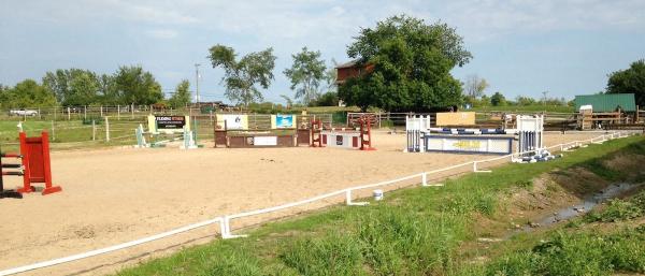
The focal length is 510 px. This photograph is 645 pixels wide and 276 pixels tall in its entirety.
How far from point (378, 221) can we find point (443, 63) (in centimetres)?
4859

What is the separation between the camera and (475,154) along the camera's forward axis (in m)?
19.8

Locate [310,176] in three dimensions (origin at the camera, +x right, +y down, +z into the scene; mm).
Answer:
(-332, 1038, 13617)

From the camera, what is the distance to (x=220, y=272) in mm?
5305

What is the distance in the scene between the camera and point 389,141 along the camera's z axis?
3022cm

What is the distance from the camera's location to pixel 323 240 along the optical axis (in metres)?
6.31

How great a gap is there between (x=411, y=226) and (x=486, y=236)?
6.09ft

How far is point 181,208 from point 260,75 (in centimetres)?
6726

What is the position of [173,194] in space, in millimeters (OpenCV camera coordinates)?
(-3223, 1234, 10992)

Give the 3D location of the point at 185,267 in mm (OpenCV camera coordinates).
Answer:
(-1509, 1432, 5590)

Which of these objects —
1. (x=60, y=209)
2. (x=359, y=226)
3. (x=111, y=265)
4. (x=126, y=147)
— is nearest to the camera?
(x=111, y=265)

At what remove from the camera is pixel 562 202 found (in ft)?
37.0

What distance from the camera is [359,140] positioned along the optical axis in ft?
80.2

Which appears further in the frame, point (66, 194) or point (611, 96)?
point (611, 96)

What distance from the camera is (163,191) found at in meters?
11.5

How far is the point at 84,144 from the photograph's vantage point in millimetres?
28688

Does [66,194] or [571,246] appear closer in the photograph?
[571,246]

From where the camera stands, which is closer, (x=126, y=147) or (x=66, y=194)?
(x=66, y=194)

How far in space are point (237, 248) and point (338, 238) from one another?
1244mm

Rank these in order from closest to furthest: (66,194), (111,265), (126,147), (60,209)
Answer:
(111,265) < (60,209) < (66,194) < (126,147)

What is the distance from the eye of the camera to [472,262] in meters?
6.59

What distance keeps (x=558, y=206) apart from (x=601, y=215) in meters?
2.87

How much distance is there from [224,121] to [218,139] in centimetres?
94
